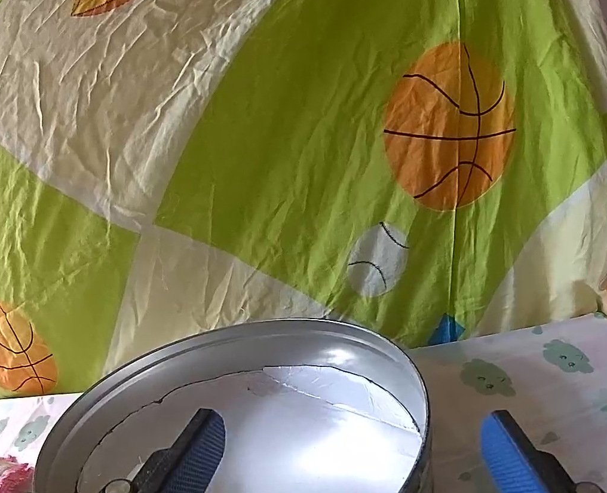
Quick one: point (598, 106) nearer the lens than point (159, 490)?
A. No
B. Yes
A. No
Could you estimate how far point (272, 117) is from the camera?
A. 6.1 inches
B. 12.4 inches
B. 12.4 inches
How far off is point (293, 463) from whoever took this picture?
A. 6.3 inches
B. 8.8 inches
B. 8.8 inches
